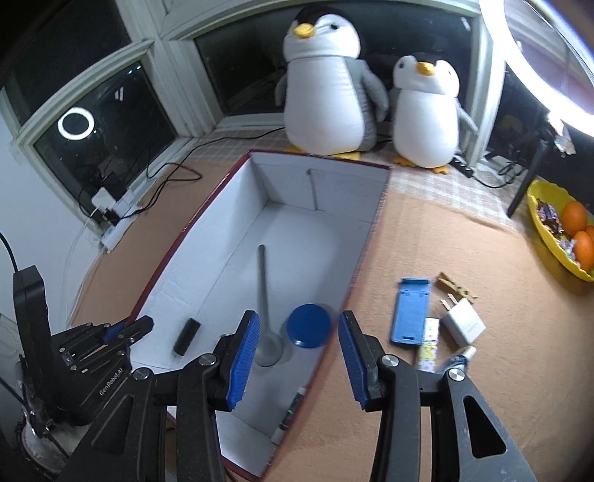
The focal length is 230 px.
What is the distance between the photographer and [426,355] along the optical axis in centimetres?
19.8

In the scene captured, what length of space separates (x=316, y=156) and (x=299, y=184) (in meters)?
0.06

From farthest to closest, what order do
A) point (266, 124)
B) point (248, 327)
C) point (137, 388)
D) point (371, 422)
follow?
point (266, 124), point (371, 422), point (248, 327), point (137, 388)

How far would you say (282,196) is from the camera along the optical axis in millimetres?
339

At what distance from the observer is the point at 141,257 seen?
36.4cm

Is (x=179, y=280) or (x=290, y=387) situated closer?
(x=290, y=387)

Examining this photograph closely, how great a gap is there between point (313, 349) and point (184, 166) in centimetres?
52.1

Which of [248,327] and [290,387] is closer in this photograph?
[248,327]

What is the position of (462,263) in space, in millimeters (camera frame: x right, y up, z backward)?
(219, -8, -250)

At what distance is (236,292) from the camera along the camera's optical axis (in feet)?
0.94

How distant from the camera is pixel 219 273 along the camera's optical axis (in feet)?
1.00

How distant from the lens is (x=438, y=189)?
32.2 centimetres

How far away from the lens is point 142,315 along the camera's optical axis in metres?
0.19

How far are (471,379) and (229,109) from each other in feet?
2.66

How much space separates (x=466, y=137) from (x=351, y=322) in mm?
457

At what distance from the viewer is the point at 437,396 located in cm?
6.0

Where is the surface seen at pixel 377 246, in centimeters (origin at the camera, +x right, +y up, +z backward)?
(10.4, 1.4, -28.7)

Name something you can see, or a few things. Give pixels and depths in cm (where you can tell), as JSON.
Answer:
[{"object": "grey spoon", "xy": [266, 297], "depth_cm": 27.8}, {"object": "wooden clothespin", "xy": [457, 285], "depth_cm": 22.7}, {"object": "blue holder", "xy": [410, 312], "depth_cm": 22.8}, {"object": "white charger", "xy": [464, 324], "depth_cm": 19.3}, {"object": "green-and-white stick", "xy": [291, 411]}, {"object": "patterned tube", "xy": [428, 345], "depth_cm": 20.3}]
